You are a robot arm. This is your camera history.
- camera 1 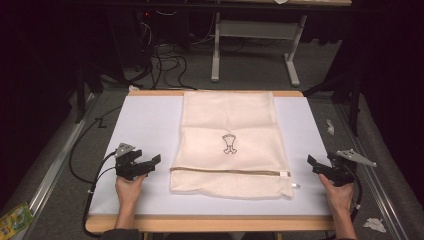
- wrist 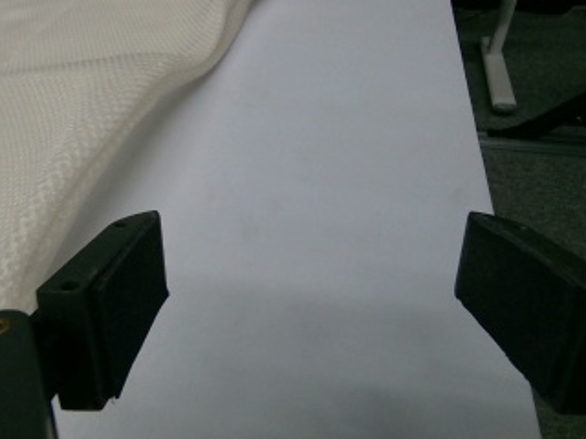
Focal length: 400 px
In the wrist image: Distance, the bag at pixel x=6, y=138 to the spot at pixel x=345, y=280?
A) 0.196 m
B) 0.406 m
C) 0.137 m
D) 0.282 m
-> A
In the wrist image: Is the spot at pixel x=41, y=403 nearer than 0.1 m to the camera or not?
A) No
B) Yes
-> B
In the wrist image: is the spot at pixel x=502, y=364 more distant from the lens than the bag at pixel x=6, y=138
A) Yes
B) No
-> B
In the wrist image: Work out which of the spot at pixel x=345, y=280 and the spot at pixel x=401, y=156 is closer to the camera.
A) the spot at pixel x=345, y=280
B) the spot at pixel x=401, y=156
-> A
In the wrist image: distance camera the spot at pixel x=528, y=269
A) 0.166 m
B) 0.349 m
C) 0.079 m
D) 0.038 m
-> C
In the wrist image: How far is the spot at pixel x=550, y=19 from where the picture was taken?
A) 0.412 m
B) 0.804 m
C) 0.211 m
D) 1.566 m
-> D
